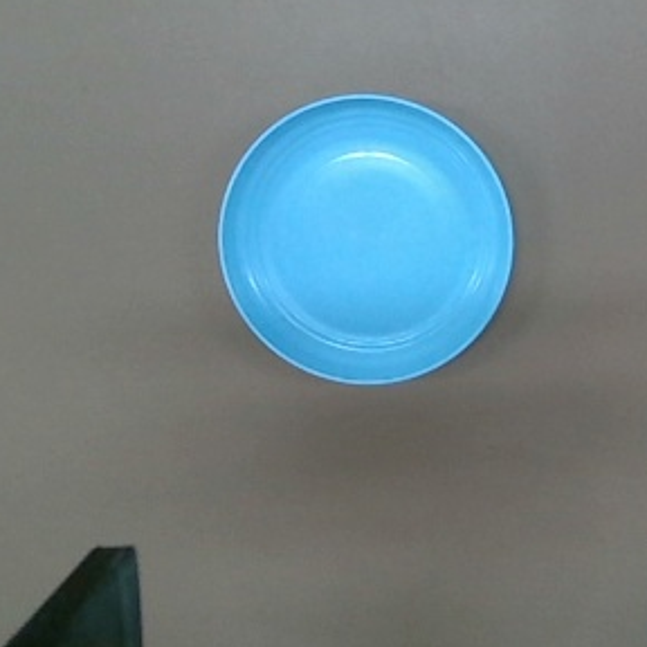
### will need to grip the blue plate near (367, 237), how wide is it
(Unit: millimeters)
Roughly 199 millimeters.

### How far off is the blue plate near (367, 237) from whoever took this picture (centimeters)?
Roughly 60.6 centimeters.

